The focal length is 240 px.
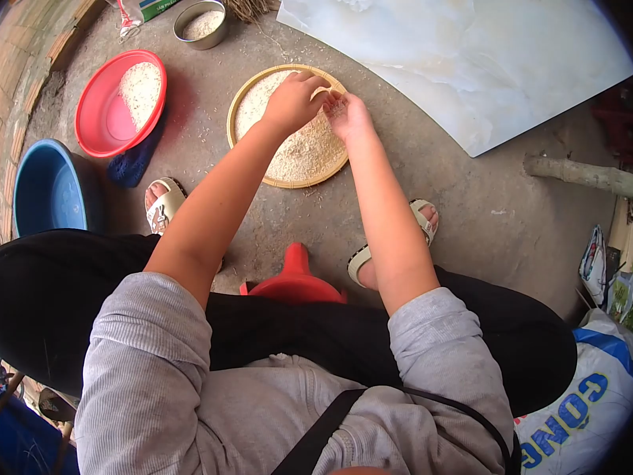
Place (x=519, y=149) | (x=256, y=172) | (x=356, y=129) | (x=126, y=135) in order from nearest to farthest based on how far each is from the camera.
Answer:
(x=256, y=172)
(x=356, y=129)
(x=126, y=135)
(x=519, y=149)

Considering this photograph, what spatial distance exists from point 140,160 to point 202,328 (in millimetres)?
472

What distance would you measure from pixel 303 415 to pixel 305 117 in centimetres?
38.0

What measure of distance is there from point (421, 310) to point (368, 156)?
22.9 cm

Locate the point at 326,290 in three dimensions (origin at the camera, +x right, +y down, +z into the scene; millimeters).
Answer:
(19, 98, 445)

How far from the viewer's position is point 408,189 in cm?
54.2

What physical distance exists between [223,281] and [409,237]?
451 mm

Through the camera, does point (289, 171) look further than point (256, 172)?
Yes

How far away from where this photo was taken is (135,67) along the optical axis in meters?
0.349

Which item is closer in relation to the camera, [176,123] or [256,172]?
[256,172]

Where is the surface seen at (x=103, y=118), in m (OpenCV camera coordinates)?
(-0.528, -0.303, 0.379)

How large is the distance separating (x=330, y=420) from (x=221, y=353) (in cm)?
15.4

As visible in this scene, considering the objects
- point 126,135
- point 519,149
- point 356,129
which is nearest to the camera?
point 356,129

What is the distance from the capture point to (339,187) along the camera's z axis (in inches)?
20.82

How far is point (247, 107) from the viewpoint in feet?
1.472

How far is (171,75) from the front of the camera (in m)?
0.404

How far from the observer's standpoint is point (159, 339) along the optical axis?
0.446 ft

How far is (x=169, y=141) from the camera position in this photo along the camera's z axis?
1.485 ft

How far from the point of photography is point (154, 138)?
17.22 inches

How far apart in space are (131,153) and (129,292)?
17.62 inches

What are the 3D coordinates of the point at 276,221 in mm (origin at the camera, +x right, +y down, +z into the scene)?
(-87, -36, 533)

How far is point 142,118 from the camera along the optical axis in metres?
0.400
